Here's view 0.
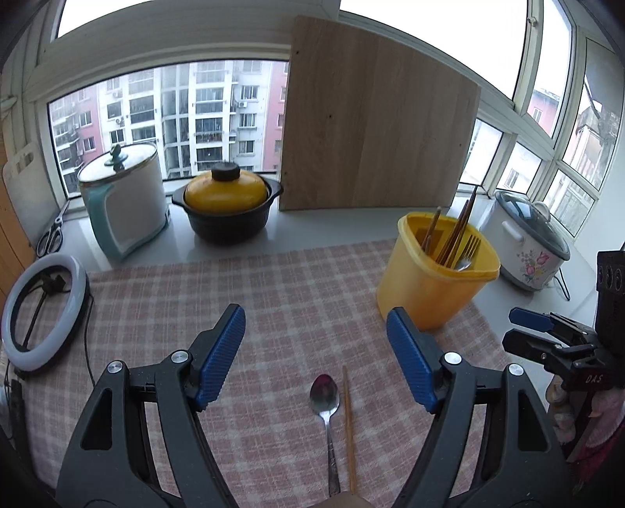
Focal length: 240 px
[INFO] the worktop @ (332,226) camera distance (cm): 49.6
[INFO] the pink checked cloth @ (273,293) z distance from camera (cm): 34.4
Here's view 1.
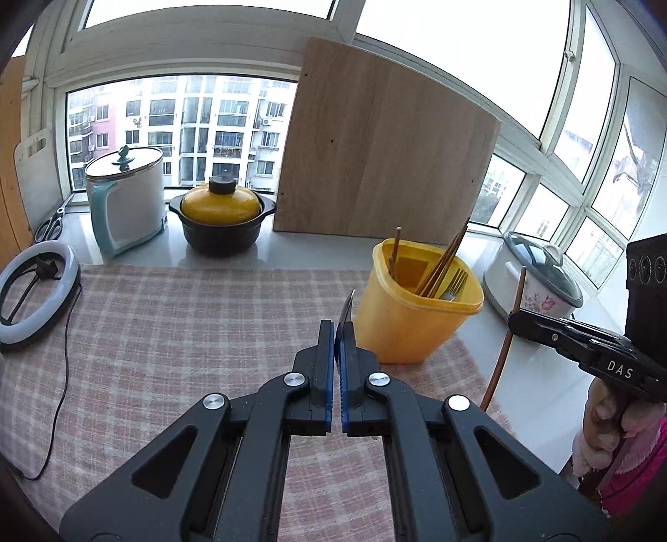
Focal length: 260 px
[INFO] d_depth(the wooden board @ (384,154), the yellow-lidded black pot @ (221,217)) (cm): 13.1
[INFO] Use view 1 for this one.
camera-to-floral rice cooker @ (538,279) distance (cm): 39.3
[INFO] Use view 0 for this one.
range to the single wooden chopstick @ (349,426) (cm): 21.3
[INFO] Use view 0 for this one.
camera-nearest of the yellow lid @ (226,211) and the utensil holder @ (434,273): utensil holder
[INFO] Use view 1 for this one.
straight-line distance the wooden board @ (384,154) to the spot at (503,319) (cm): 46.6
